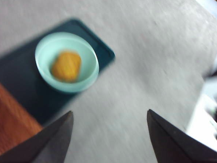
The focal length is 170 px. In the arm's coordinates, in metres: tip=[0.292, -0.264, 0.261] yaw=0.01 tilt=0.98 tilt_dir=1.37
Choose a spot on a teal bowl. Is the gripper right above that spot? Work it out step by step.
Teal bowl: at (46, 48)
Going straight down, the gripper lands at: (74, 158)
Offset right in the picture: about -0.089 m
Offset up in the picture: about 0.199 m
Picture right, in the arm's axes = (cos(yaw), sin(yaw)) = (cos(0.01), sin(0.01)) = (1.000, 0.010)
Picture up, in the arm's axes = (-sin(yaw), cos(yaw)) = (-0.010, 1.000)
Move = offset right * picture right + offset up * picture up = -0.089 * (1.000, 0.010) + 0.199 * (-0.010, 1.000) = (-0.091, 0.198) m
Goal = tip + move = (0.292, -0.264) + (-0.091, 0.198) = (0.201, -0.066) m
Distance to move = sqrt((-0.091)^2 + 0.198^2) = 0.218 m
Lined up (within 0.02 m)? 0.218 >= 0.02, so no
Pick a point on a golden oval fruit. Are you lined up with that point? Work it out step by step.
Golden oval fruit: at (66, 66)
Going straight down, the gripper lands at: (74, 158)
Offset right in the picture: about -0.042 m
Offset up in the picture: about 0.163 m
Picture right, in the arm's axes = (cos(yaw), sin(yaw)) = (cos(0.01), sin(0.01)) = (1.000, 0.010)
Picture up, in the arm's axes = (-sin(yaw), cos(yaw)) = (-0.010, 1.000)
Move = offset right * picture right + offset up * picture up = -0.042 * (1.000, 0.010) + 0.163 * (-0.010, 1.000) = (-0.044, 0.163) m
Goal = tip + move = (0.292, -0.264) + (-0.044, 0.163) = (0.248, -0.101) m
Distance to move = sqrt((-0.044)^2 + 0.163^2) = 0.169 m
Lined up (within 0.02 m)? 0.169 >= 0.02, so no
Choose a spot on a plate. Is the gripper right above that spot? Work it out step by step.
Plate: at (12, 70)
Going straight down, the gripper lands at: (74, 158)
Offset right in the picture: about -0.143 m
Offset up in the picture: about 0.152 m
Picture right, in the arm's axes = (cos(yaw), sin(yaw)) = (cos(0.01), sin(0.01)) = (1.000, 0.010)
Picture up, in the arm's axes = (-sin(yaw), cos(yaw)) = (-0.010, 1.000)
Move = offset right * picture right + offset up * picture up = -0.143 * (1.000, 0.010) + 0.152 * (-0.010, 1.000) = (-0.145, 0.151) m
Goal = tip + move = (0.292, -0.264) + (-0.145, 0.151) = (0.147, -0.113) m
Distance to move = sqrt((-0.145)^2 + 0.151^2) = 0.209 m
Lined up (within 0.02 m)? 0.209 >= 0.02, so no
